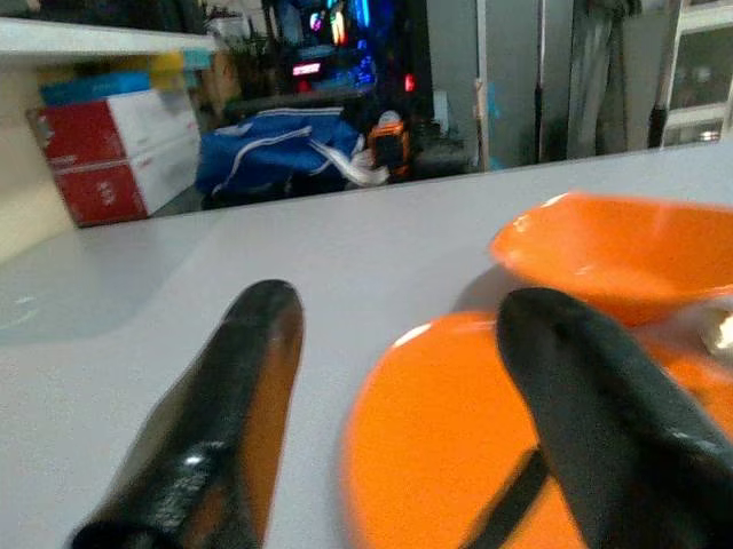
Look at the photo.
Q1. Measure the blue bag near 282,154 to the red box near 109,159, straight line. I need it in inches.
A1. ~11.8 inches

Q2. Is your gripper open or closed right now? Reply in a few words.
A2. It's open

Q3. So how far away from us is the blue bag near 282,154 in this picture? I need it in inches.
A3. ~32.7 inches

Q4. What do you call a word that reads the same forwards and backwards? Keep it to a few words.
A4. A palindrome

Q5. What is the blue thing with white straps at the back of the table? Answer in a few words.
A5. A blue bag

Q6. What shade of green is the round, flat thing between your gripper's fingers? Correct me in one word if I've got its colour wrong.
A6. Orange

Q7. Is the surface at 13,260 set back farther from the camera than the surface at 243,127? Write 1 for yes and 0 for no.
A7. 0

